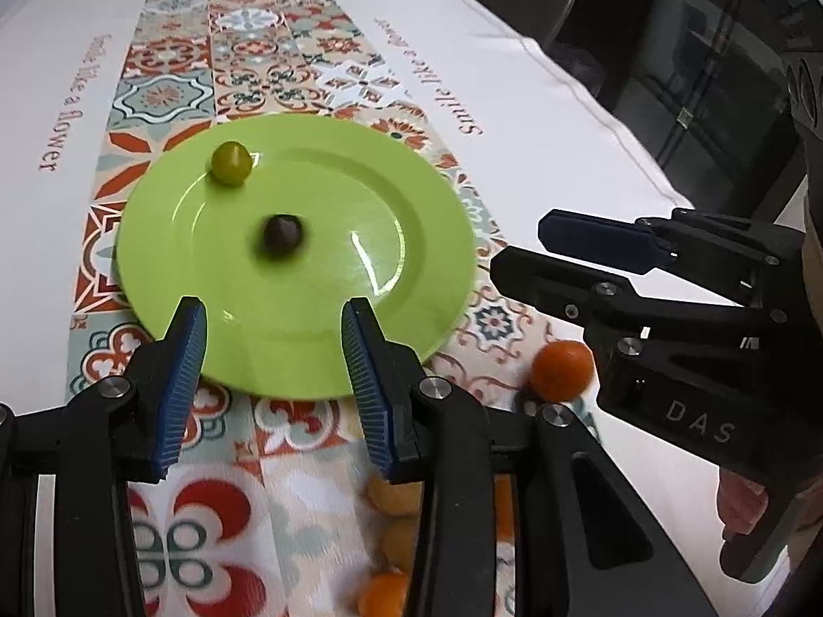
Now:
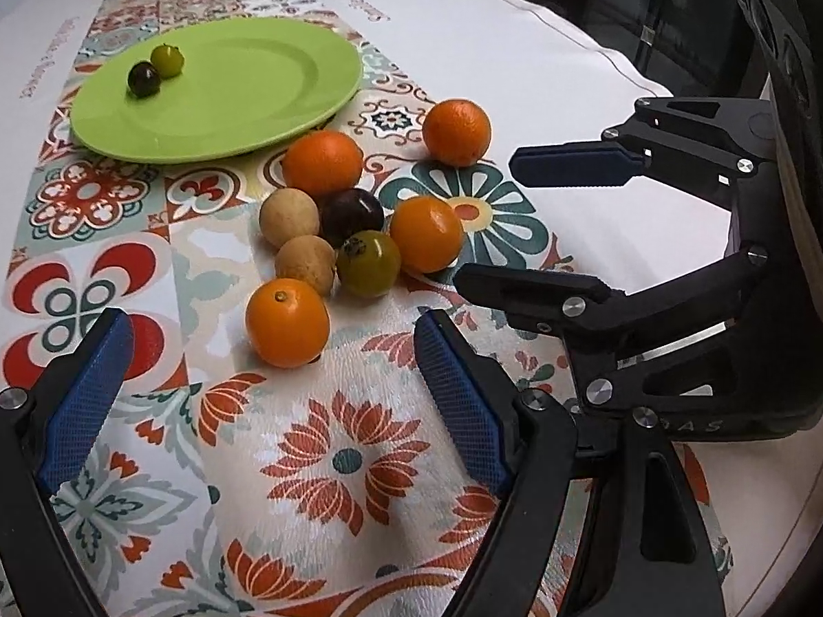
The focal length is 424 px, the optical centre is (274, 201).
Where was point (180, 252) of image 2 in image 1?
[277, 499]
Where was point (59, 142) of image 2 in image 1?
[99, 277]
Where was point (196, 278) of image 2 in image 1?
[296, 533]
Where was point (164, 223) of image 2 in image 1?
[254, 456]
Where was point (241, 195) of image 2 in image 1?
[342, 431]
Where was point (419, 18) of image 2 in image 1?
[511, 135]
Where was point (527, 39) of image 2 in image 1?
[612, 179]
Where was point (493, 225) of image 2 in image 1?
hidden
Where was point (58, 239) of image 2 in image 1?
hidden
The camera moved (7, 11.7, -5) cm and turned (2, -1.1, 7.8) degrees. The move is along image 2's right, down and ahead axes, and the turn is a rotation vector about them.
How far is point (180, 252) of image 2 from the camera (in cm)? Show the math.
Match in image 1: (277, 499)
Lens distortion: too large to triangulate
Depth ≈ 20.6 cm
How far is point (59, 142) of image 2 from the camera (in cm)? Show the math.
Match in image 1: (99, 277)
Lens distortion: too large to triangulate
Depth ≈ 29.6 cm
